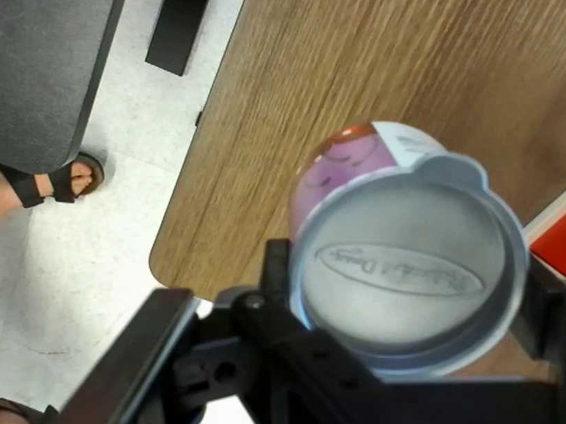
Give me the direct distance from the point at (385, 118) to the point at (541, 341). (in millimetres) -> The distance is about 186 mm.
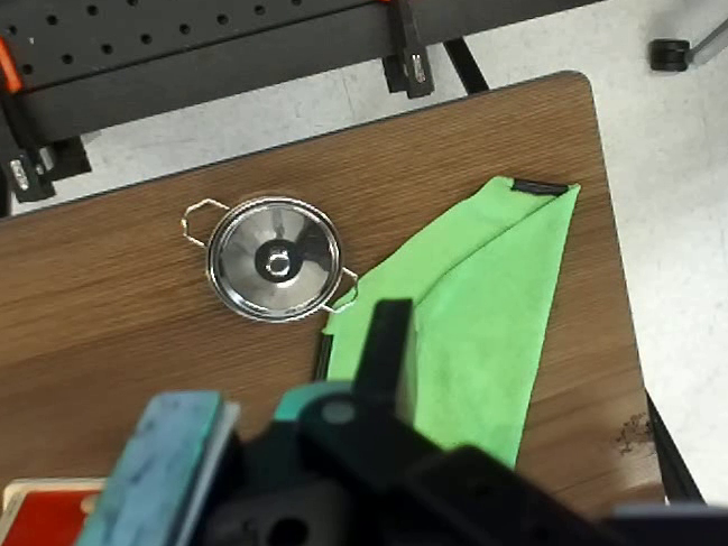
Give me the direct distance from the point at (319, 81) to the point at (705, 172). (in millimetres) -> The distance is about 680 mm.
